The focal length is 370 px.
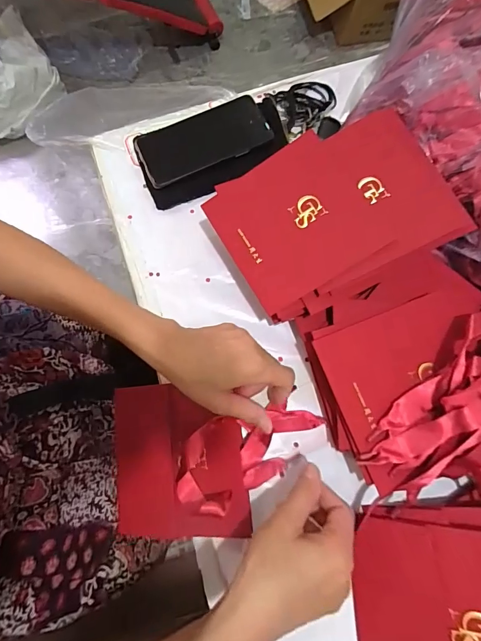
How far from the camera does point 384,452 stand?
357 millimetres

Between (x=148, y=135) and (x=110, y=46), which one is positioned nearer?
(x=148, y=135)

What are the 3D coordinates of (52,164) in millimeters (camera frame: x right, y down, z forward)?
(-756, -629, 1325)

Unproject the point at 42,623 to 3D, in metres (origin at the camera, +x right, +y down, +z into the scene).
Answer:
(-0.204, 0.299, 0.407)

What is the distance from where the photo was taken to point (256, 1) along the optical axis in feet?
4.697

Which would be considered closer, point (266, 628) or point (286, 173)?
point (266, 628)

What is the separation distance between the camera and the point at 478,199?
0.367m

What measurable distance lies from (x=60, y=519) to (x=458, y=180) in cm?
51.8

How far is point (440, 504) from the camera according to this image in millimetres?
395

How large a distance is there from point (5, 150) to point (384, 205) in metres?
1.573

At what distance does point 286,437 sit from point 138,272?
24.3 cm

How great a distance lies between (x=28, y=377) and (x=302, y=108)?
481 millimetres

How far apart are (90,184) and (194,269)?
1113 mm

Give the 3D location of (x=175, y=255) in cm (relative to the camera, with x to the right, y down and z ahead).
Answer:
(-8.1, -8.3, 43.6)

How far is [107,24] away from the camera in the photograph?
1307 mm

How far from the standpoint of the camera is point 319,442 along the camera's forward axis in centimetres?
41.6

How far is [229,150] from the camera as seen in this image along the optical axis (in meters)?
0.439

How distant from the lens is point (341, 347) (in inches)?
14.70

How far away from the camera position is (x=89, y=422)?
1.502ft

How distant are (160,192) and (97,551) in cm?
41.9

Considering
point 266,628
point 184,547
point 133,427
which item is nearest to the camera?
point 266,628

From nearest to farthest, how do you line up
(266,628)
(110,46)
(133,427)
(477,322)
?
(266,628) < (477,322) < (133,427) < (110,46)
